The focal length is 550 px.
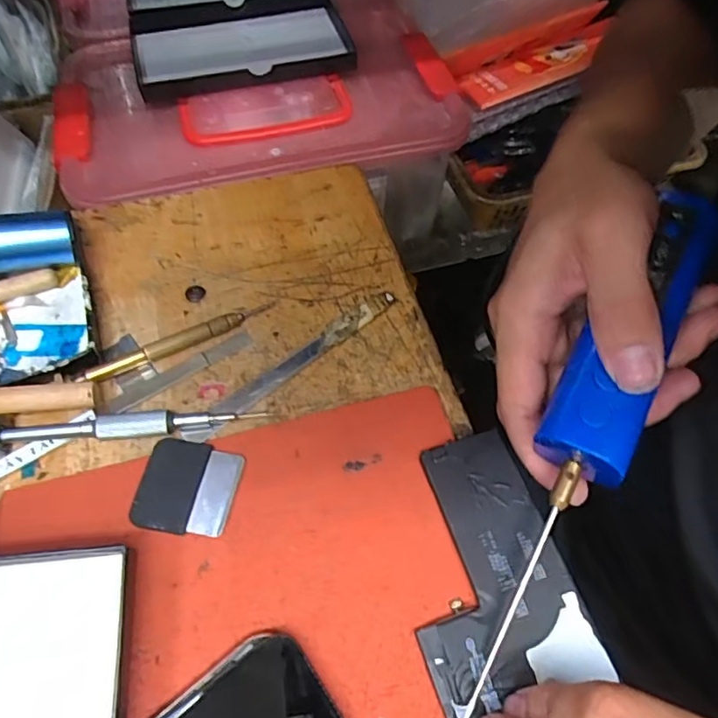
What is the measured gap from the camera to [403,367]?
0.933ft

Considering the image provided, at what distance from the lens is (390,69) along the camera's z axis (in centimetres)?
46.3

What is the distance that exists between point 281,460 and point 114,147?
293mm

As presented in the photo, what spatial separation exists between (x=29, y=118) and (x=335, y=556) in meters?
0.48

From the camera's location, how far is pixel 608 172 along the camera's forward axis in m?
0.23

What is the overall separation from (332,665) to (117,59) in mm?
484

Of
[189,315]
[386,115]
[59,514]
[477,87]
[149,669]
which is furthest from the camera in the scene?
[477,87]

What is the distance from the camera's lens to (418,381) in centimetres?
28.1

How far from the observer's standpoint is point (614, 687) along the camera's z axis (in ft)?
0.55

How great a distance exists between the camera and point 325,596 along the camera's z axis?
0.743 feet

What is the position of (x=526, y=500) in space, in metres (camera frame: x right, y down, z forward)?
(0.072, 0.060, 0.241)

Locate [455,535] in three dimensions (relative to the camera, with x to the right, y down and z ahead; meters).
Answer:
(0.040, 0.073, 0.235)

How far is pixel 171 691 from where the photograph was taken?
0.21m

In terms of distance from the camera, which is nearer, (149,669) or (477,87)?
(149,669)

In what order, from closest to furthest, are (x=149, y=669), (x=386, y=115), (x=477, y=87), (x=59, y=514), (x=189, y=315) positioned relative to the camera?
(x=149, y=669)
(x=59, y=514)
(x=189, y=315)
(x=386, y=115)
(x=477, y=87)

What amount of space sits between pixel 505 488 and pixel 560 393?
4.8 centimetres

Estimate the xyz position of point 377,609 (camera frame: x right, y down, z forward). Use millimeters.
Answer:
(7, 98, 225)

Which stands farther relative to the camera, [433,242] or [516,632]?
[433,242]

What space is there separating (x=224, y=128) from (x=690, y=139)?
31.3 centimetres

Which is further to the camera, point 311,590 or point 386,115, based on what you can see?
point 386,115

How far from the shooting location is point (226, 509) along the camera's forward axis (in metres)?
0.24

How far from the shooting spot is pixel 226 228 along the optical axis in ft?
1.07

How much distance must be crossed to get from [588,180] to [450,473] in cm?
14.0
